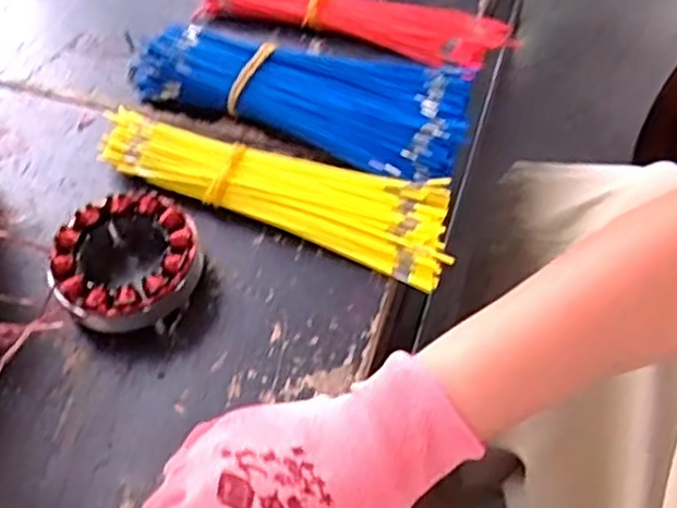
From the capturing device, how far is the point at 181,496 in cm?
29.7

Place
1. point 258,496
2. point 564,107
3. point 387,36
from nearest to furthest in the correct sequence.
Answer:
point 258,496, point 387,36, point 564,107

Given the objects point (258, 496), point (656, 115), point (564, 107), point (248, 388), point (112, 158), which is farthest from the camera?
point (564, 107)

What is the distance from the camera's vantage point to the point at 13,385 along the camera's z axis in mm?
431

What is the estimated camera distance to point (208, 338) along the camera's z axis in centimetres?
44.5

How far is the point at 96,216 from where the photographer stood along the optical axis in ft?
1.519

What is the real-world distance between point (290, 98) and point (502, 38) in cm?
18.3

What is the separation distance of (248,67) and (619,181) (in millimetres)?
276

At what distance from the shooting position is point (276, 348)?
43.7 centimetres

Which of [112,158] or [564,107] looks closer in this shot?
[112,158]

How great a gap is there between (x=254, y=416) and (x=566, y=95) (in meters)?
1.090

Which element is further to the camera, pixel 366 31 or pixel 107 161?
pixel 366 31

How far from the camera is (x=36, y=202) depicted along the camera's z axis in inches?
20.10

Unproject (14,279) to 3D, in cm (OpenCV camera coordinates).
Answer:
(-20.9, 1.6, 48.7)

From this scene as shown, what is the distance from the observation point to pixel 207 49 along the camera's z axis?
547 millimetres

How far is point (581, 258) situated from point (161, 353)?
0.241 metres

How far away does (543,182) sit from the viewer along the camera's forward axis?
0.589 m

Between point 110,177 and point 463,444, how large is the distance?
12.48 inches

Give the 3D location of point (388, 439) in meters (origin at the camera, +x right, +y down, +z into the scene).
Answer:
(0.020, 0.075, 0.304)

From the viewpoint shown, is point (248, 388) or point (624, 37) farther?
point (624, 37)

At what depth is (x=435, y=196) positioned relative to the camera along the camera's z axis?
1.582ft

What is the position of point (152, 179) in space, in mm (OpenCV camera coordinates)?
(-124, -49, 500)
